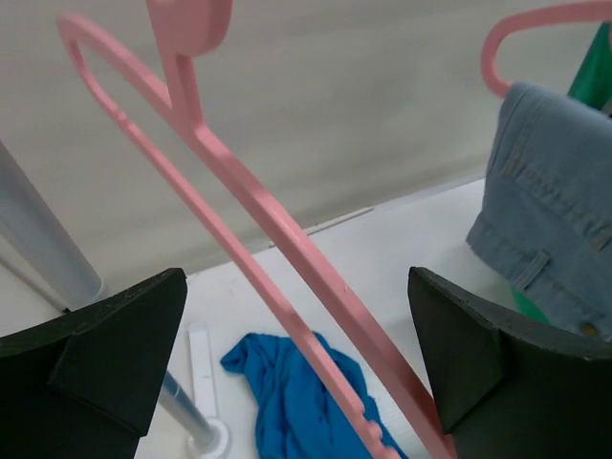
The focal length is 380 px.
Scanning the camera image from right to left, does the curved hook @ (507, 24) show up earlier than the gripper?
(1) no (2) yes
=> 2
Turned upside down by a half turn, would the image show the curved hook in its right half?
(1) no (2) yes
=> 1
